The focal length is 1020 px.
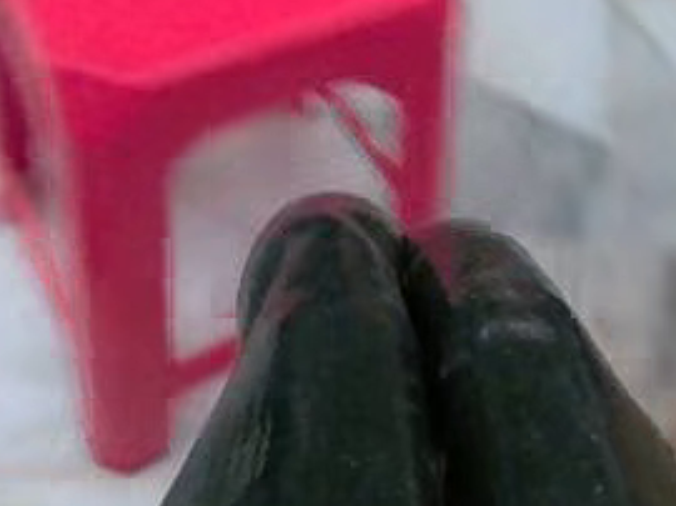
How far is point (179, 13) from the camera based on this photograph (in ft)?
1.791

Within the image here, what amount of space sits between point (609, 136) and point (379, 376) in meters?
0.997

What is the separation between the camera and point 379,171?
2.704ft

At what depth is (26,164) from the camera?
819 mm

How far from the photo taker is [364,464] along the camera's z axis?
61 mm

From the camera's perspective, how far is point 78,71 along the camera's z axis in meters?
0.521

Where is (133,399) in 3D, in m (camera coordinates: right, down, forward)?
(-0.152, 0.108, 0.755)

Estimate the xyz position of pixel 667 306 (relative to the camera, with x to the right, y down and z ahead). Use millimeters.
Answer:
(303, 50, 922)

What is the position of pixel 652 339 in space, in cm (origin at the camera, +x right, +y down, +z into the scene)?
(28.4, 7.8, 90.7)

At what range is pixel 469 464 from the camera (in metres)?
0.064

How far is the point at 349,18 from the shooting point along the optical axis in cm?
55.4

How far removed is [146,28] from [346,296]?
49.6 cm

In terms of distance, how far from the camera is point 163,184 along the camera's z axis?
0.597 meters

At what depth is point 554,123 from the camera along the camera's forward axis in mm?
1023

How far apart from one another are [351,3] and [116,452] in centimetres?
43.4

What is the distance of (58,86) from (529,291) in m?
0.486
